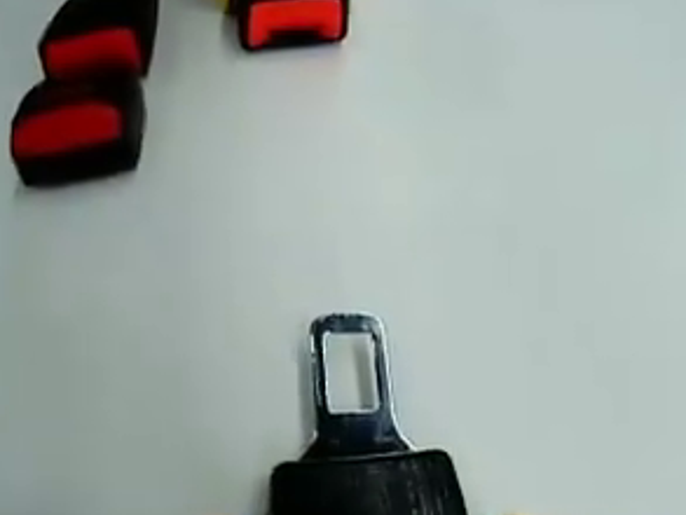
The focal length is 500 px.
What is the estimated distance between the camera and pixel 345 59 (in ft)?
0.77

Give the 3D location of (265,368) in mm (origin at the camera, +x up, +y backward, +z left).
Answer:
(-34, -152, 24)

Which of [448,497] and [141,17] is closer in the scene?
[448,497]

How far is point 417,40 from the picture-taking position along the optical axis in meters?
0.25

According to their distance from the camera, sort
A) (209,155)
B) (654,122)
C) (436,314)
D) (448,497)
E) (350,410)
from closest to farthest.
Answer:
(448,497) → (350,410) → (436,314) → (209,155) → (654,122)

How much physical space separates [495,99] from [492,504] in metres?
0.18

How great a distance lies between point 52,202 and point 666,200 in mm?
283

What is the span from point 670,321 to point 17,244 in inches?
10.58

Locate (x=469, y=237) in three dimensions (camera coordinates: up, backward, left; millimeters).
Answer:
(8, -185, -48)

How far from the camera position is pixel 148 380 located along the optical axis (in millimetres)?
145

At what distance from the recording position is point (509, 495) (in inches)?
5.40

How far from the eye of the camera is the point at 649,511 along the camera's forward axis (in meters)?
0.14

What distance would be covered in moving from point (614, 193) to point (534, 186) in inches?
1.79

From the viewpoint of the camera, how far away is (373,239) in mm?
180

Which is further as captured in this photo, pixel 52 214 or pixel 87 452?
pixel 52 214

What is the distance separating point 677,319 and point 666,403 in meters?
0.04

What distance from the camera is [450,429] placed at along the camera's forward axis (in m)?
0.15

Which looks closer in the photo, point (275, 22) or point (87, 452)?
point (87, 452)

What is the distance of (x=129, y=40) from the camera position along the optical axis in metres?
0.19

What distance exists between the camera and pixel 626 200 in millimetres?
210

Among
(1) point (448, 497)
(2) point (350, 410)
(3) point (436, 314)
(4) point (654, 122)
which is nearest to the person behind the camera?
(1) point (448, 497)

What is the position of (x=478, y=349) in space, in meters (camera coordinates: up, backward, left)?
(-0.031, -0.162, -0.046)

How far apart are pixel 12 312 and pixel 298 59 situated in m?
0.17
